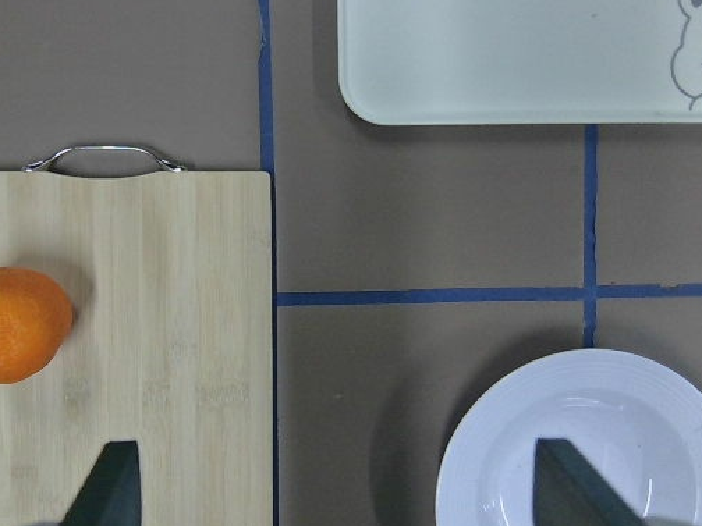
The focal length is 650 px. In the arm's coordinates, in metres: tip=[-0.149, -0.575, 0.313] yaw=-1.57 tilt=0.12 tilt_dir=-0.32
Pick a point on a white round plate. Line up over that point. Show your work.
White round plate: pixel (649, 432)
Spot straight below the gripper: (285, 302)
Error right in the picture ~ 0.269 m
Error up in the picture ~ -0.101 m
Picture right, in the arm's axes = (cos(yaw), sin(yaw)) = (cos(-1.57), sin(-1.57)) = (0.001, -1.000)
Picture up, in the arm's axes = (-sin(yaw), cos(yaw)) = (1.000, 0.001)
Move = error right * picture right + error up * picture up = 0.269 * (0.001, -1.000) + (-0.101) * (1.000, 0.001) = (-0.101, -0.269) m
New position = tip + move = (-0.149, -0.575) + (-0.101, -0.269) = (-0.250, -0.844) m
Length of the move = sqrt((-0.101)**2 + (-0.269)**2) = 0.287 m
Lined up before the move (within 0.02 m)? 0.287 >= 0.02, so no
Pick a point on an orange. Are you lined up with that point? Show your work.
Orange: pixel (9, 319)
Spot straight below the gripper: (285, 302)
Error right in the picture ~ -0.174 m
Error up in the picture ~ 0.002 m
Picture right, in the arm's axes = (cos(yaw), sin(yaw)) = (cos(-1.57), sin(-1.57)) = (0.001, -1.000)
Picture up, in the arm's axes = (-sin(yaw), cos(yaw)) = (1.000, 0.001)
Move = error right * picture right + error up * picture up = -0.174 * (0.001, -1.000) + 0.002 * (1.000, 0.001) = (0.002, 0.174) m
New position = tip + move = (-0.149, -0.575) + (0.002, 0.174) = (-0.147, -0.401) m
Length of the move = sqrt(0.002**2 + 0.174**2) = 0.174 m
Lined up (within 0.02 m)? 0.174 >= 0.02, so no
